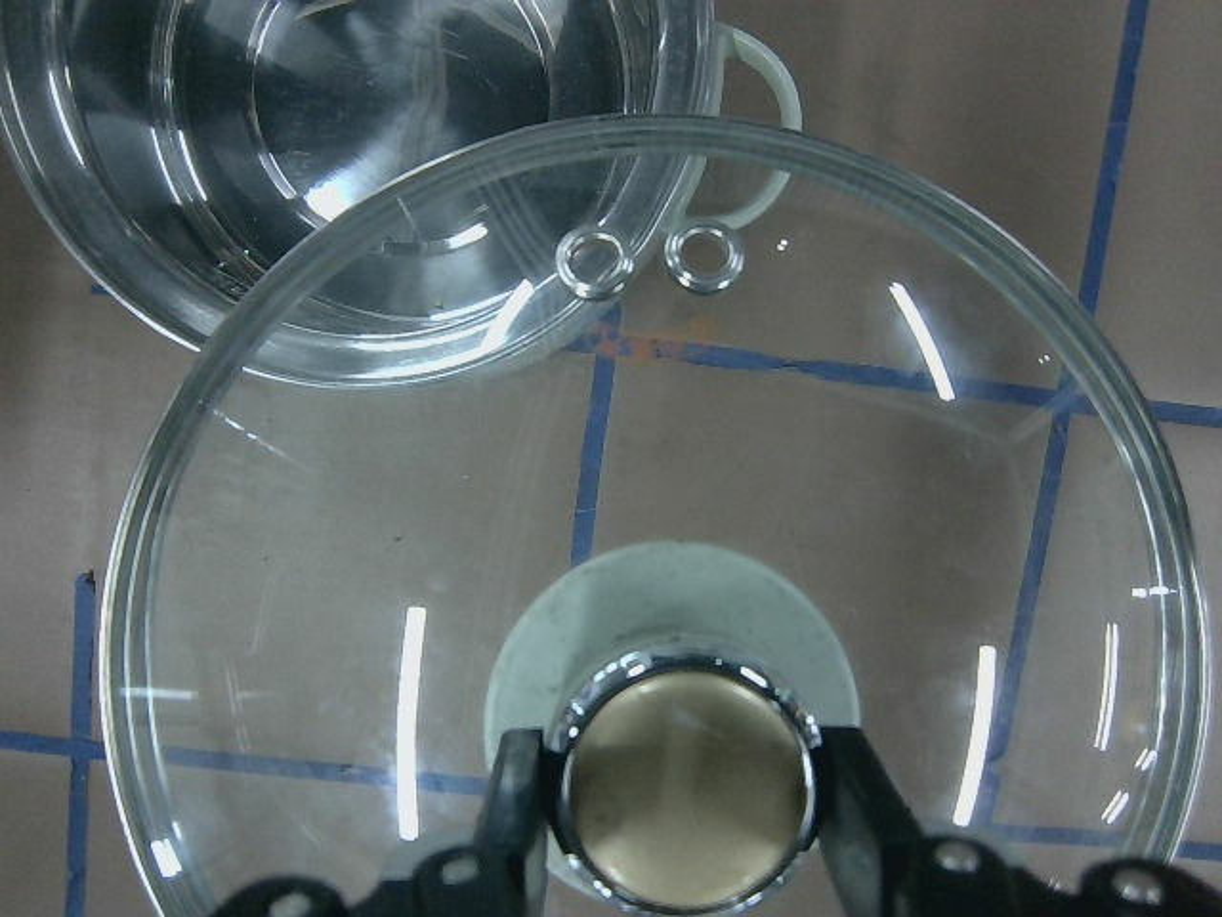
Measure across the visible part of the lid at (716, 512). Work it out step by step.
True size: about 22.6 cm
Edge pixels: (123, 519), (1182, 508)
Size in the image = sqrt((1182 - 123)^2 + (519 - 508)^2) = 1059 px
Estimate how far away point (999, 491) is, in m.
0.450
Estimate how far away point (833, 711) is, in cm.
16.5
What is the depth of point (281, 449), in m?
0.372
